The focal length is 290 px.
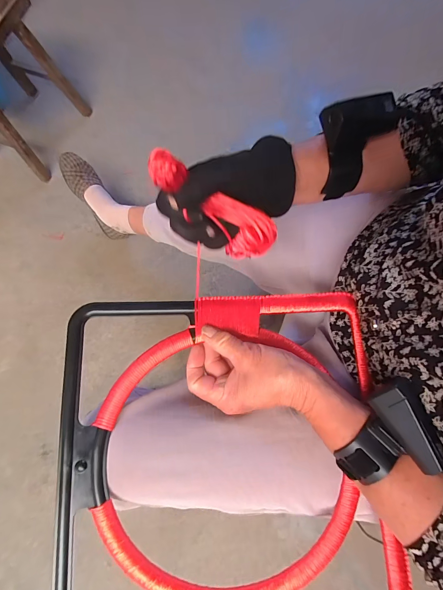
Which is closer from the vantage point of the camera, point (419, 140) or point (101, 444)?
point (101, 444)

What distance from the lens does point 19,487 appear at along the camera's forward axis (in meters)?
0.728

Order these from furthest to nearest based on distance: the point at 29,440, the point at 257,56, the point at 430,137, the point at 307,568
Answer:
the point at 257,56, the point at 29,440, the point at 430,137, the point at 307,568

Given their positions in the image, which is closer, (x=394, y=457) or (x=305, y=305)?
(x=394, y=457)

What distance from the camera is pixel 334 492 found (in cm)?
27.2

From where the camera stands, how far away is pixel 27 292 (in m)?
0.917

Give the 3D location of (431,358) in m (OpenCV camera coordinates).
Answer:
(0.156, 0.049, 0.207)

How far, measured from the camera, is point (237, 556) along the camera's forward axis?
2.261 feet

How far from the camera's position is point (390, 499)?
0.719 feet

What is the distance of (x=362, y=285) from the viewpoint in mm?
304

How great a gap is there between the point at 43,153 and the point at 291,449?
114.2cm

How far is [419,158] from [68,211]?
101.4 centimetres

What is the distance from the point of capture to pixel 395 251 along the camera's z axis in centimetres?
27.5

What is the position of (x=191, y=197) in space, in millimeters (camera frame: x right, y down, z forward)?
(-27, -86, 276)

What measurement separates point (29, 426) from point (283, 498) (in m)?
0.748

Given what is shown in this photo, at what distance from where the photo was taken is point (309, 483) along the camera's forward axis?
0.878 feet

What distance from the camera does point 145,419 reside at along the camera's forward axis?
28.5cm

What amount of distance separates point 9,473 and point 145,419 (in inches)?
30.13

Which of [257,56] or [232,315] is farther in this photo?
[257,56]

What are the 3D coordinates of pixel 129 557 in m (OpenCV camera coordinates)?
(-0.084, 0.242, 0.240)

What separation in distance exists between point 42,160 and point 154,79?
0.475m

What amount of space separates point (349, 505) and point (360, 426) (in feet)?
0.326

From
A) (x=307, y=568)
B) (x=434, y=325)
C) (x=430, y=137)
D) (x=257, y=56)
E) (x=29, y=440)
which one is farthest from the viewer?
(x=257, y=56)
